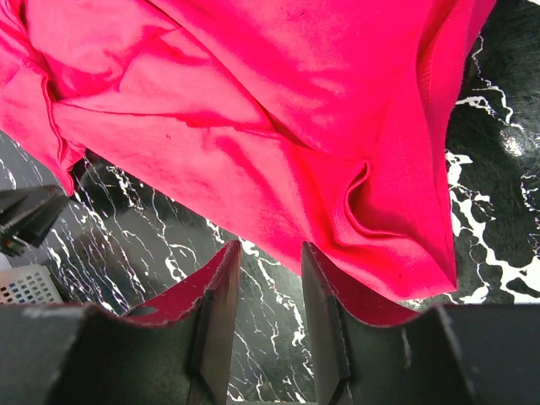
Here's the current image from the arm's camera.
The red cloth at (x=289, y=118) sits 0.114 m from the gripper's fingertips.
